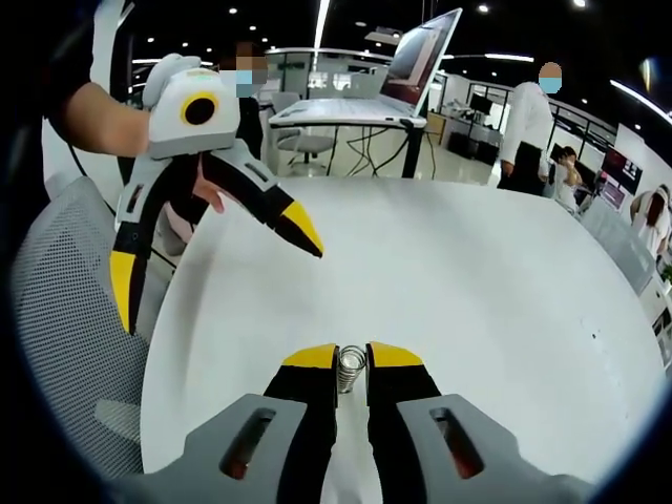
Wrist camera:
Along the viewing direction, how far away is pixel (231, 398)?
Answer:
Its depth is about 12.8 cm.
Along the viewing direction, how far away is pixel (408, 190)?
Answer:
Its depth is about 44.2 cm.
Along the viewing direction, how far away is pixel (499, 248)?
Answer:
Its depth is about 31.5 cm.
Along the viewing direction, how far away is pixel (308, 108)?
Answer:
Its depth is about 37.9 cm.
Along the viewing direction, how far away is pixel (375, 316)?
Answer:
Its depth is about 20.6 cm.
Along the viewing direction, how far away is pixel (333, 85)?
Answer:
Its depth is about 421.8 cm.
